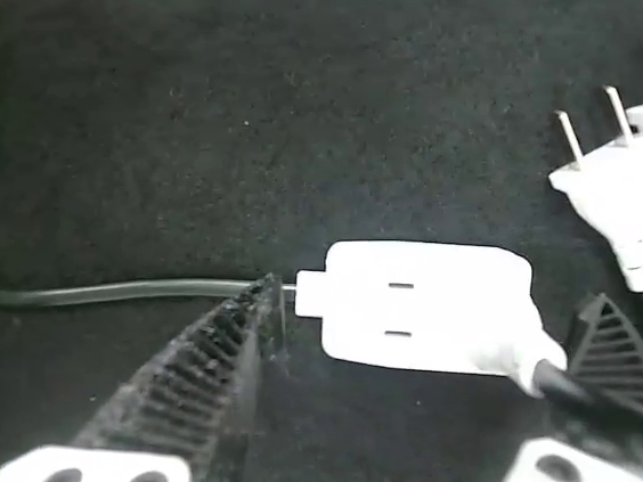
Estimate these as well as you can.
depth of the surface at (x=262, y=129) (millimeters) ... 131
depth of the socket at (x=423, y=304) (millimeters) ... 127
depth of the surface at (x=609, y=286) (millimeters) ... 142
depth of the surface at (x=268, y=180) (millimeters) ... 135
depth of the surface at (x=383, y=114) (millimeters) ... 130
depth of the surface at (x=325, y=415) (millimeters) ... 154
